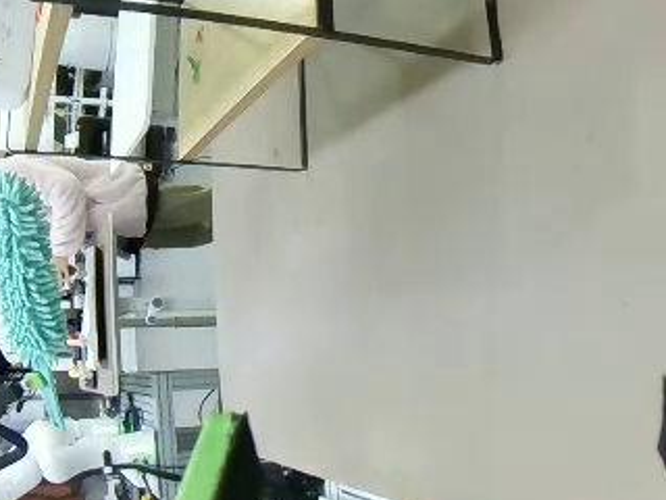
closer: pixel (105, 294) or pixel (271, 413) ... Pixel (271, 413)
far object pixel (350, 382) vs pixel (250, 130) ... Pixel (250, 130)
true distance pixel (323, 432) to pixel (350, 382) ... 103 mm
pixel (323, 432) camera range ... 889 mm
